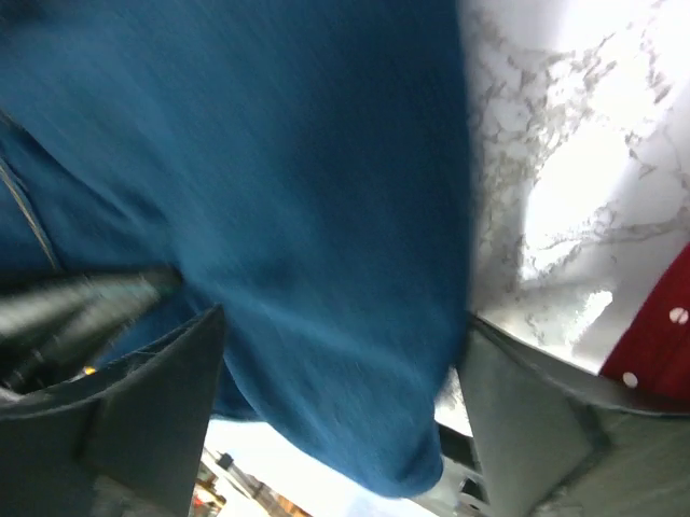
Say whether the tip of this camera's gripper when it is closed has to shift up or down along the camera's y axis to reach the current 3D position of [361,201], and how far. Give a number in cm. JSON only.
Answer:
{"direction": "up", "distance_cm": 3.6}

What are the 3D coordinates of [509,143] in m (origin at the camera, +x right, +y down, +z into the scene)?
(0.039, -0.027, 0.098)

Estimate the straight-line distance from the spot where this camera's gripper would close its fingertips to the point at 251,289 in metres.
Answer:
0.04

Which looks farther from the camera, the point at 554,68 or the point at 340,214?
the point at 340,214

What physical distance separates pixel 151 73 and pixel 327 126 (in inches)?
2.27

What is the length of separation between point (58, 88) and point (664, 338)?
0.19 metres

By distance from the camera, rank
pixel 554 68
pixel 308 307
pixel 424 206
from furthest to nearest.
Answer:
pixel 308 307
pixel 424 206
pixel 554 68

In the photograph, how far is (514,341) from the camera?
0.352ft

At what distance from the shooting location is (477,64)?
0.294ft

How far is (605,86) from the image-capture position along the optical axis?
0.262 ft

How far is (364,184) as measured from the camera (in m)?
0.11

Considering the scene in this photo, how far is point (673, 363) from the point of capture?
86mm

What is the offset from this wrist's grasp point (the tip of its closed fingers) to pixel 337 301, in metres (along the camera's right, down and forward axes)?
(0.000, -0.007, -0.008)

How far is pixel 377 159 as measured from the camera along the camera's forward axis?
10.6cm

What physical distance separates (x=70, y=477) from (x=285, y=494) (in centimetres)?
77.5

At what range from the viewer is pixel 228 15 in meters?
0.10

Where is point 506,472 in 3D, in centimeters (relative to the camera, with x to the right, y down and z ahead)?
(3.7, 4.9, 9.5)

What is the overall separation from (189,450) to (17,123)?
14.4 cm

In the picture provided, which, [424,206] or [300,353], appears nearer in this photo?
[424,206]

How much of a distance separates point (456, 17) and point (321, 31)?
2.8 cm

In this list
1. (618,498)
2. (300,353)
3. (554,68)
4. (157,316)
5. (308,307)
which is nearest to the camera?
(618,498)

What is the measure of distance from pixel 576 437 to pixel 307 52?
0.09 metres

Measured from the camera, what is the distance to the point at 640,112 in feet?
0.26

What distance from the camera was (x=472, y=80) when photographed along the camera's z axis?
92 mm

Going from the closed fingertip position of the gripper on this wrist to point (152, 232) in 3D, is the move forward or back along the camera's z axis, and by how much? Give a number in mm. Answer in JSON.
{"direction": "forward", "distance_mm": 29}

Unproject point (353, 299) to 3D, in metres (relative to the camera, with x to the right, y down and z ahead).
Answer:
(0.003, 0.013, 0.137)
